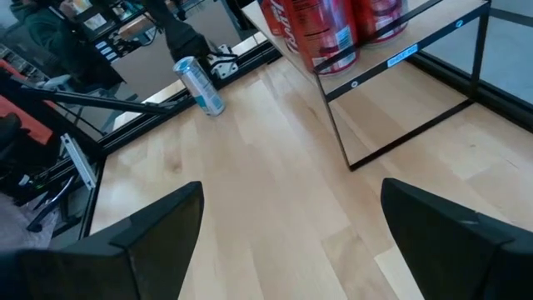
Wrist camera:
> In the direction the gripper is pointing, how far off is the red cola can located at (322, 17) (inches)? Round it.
roughly 7 in
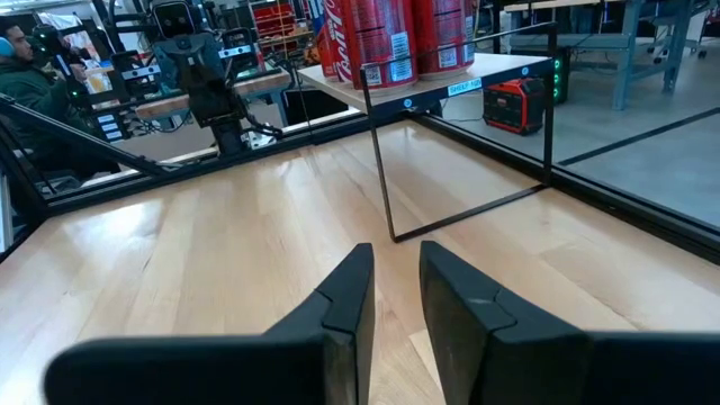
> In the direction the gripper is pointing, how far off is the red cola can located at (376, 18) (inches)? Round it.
roughly 10 in
